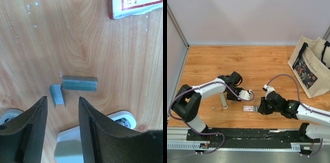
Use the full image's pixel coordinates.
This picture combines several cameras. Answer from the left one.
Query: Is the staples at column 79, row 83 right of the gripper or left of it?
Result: Going by the photo, right.
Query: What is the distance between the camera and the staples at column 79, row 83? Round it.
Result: Estimated at 15 cm.
